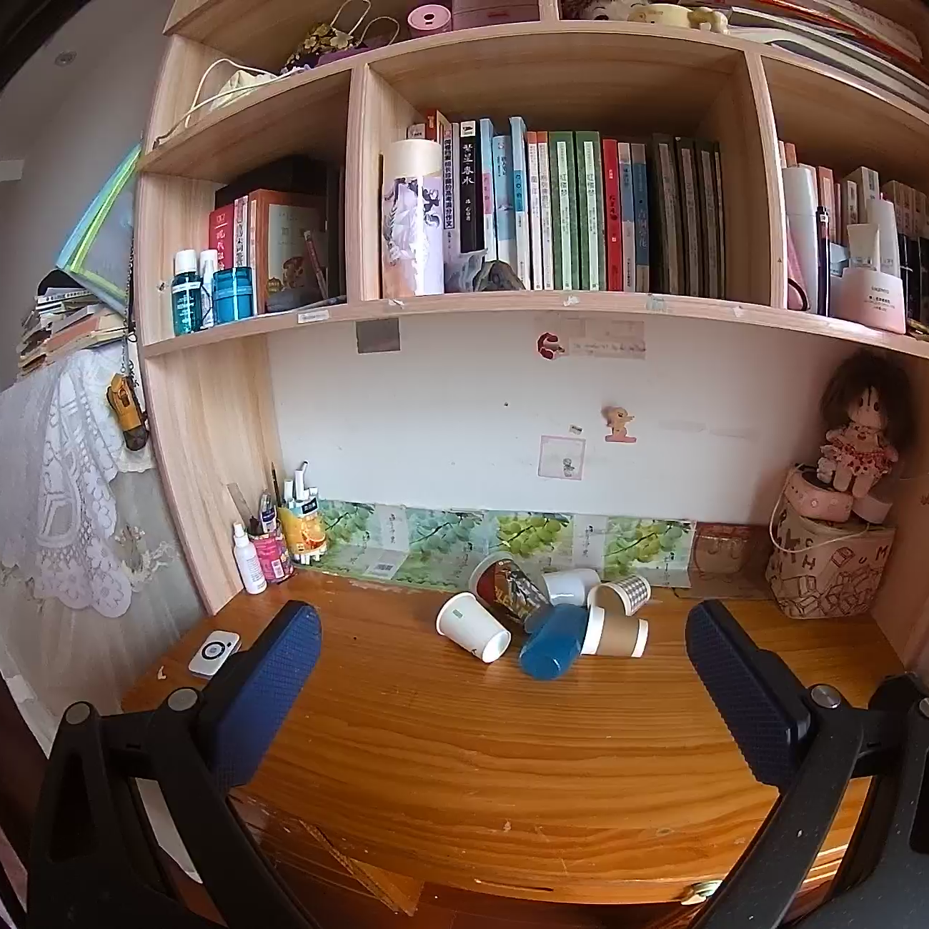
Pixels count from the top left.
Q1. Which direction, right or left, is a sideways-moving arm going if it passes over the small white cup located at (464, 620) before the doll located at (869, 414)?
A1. right

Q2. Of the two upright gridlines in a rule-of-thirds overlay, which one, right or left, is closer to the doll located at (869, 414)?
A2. right

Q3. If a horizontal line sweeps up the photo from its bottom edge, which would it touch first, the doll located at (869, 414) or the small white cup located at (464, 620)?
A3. the small white cup

